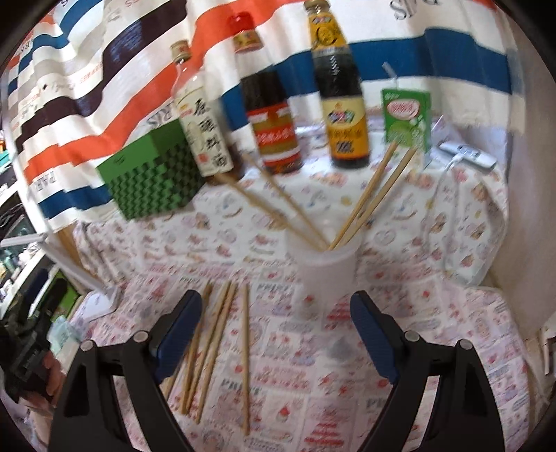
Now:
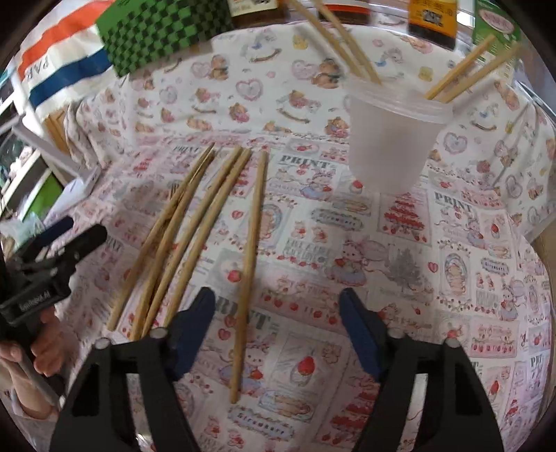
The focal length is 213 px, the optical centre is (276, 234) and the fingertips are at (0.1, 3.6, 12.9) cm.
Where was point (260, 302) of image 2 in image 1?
[254, 381]
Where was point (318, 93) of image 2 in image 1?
[274, 233]
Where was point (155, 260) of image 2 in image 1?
[187, 363]
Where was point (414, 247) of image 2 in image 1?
[347, 334]
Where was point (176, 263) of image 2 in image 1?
[201, 365]
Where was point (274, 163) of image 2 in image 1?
[253, 292]
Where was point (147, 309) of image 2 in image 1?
[187, 393]
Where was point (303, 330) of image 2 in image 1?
[280, 393]
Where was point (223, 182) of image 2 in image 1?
[222, 309]
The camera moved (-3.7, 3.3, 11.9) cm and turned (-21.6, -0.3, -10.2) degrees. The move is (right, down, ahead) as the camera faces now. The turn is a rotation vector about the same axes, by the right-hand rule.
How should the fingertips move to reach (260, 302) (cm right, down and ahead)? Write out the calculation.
Match in image 1: (254, 381)
Lens distortion: too large to triangulate
Depth by eye ≈ 14.2 cm
Right of the camera ≈ -1.1 cm
Down from the camera ≈ 4.7 cm
Offset = (right, down, depth) − fingertips = (-1.1, 4.7, 14.2) − (0.1, 3.6, 12.9) = (-1.2, 1.1, 1.3) cm
Between the fingers? maybe
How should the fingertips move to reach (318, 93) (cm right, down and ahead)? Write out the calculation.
Match in image 1: (274, 233)
Lens distortion: too large to triangulate
Depth by eye ≈ 19.7 cm
Right of the camera ≈ 4.7 cm
Down from the camera ≈ -15.9 cm
Offset = (right, down, depth) − fingertips = (4.7, -15.9, 19.7) − (0.1, 3.6, 12.9) = (4.6, -19.5, 6.8) cm
Between the fingers? no
